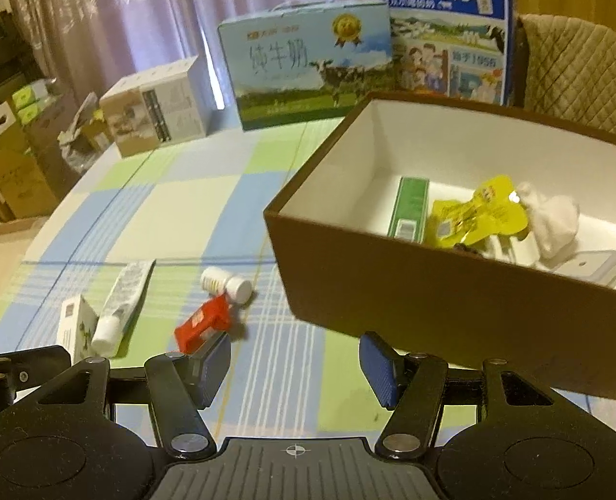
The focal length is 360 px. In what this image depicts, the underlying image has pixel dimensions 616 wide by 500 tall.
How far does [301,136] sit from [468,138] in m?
0.287

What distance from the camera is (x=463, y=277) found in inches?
7.83

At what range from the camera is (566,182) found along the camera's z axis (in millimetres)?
344

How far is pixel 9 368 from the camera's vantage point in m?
0.116

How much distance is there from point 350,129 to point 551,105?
52.8 cm

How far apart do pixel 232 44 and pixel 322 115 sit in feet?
0.659

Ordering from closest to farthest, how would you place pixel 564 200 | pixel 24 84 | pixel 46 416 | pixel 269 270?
pixel 46 416, pixel 564 200, pixel 269 270, pixel 24 84

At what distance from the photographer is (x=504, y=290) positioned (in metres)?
0.190

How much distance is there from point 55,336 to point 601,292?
1.637 feet

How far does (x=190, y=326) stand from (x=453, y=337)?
0.711 feet

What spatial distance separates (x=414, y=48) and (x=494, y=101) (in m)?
0.164

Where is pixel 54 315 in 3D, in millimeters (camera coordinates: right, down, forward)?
(-311, 80, 361)

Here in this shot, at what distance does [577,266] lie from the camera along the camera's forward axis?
0.263 metres

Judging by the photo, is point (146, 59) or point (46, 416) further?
point (146, 59)

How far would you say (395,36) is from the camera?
0.551m

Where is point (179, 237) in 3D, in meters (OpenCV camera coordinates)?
(-0.159, -0.016, 0.432)

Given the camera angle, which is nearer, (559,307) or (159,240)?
(559,307)

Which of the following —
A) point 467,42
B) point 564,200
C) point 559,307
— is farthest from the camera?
point 467,42

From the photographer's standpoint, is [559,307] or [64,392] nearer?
[64,392]

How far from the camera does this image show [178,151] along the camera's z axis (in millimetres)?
609

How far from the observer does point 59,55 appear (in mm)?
1349

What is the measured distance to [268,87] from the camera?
0.567m

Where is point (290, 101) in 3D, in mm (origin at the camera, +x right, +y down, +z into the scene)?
(-29, -255, 587)
